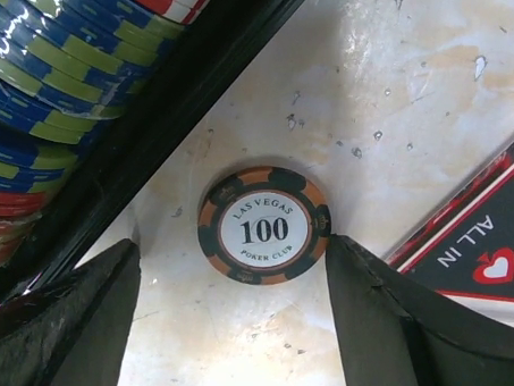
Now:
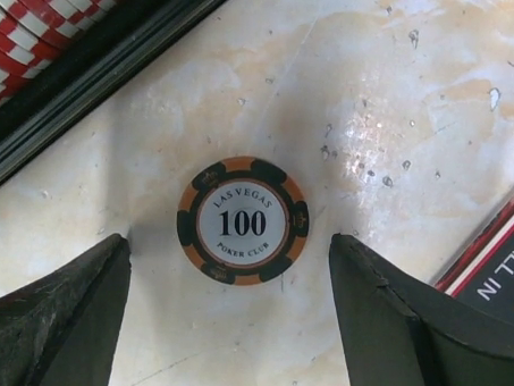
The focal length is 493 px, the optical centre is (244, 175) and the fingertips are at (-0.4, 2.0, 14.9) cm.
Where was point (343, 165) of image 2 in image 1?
[310, 134]
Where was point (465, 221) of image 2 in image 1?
[433, 193]
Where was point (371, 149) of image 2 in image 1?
[341, 119]
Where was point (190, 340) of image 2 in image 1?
[150, 299]
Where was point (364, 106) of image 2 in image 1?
[337, 73]
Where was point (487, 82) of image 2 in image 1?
[474, 49]
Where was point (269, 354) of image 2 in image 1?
[229, 311]
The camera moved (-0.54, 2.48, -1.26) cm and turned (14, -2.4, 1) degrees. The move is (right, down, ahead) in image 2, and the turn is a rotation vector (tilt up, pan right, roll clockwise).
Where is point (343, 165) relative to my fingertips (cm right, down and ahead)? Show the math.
In image 1: (310, 134)
Lens distortion: small
Without the rotation = (310, 134) rotated by (-14, 2.4, -1) degrees = (332, 254)
Shift in y = 254 − 165 = 89 px
Pixels from centre = 254 − 175 = 79 px
Depth = (focal length × move down − pixels from centre × move ahead) ÷ shift = (493 × 2.48 − 79 × (-1.26)) ÷ 89 = (1222.64 − (-99.54)) ÷ 89 = 1322.18 ÷ 89 = 14.9 cm
Right of the camera = (x − centre x) × depth ÷ focal length = (343 − 244) × 14.9 ÷ 493 = 3.0 cm
Down from the camera = (y − centre y) × depth ÷ focal length = (165 − 175) × 14.9 ÷ 493 = -0.3 cm
Offset = (right, down, depth) − fingertips = (3.0, -0.3, 14.9) − (-0.4, 2.0, 14.9) = (3.4, -2.3, 0.0) cm
Would the fingertips close on that exact spot? no
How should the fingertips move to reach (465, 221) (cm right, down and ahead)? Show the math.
In image 1: (433, 193)
Lens distortion: small
Without the rotation = (433, 193) rotated by (-14, 2.4, -1) degrees = (467, 315)
Shift in y = 315 − 221 = 94 px
Pixels from centre = 315 − 175 = 140 px
Depth = (focal length × move down − pixels from centre × move ahead) ÷ shift = (493 × 2.48 − 140 × (-1.26)) ÷ 94 = (1222.64 − (-176.4)) ÷ 94 = 1399.04 ÷ 94 = 14.9 cm
Right of the camera = (x − centre x) × depth ÷ focal length = (465 − 244) × 14.9 ÷ 493 = 6.7 cm
Down from the camera = (y − centre y) × depth ÷ focal length = (221 − 175) × 14.9 ÷ 493 = 1.4 cm
Offset = (right, down, depth) − fingertips = (6.7, 1.4, 14.9) − (-0.4, 2.0, 14.9) = (7.1, -0.6, 0.0) cm
Would the fingertips close on that exact spot? no
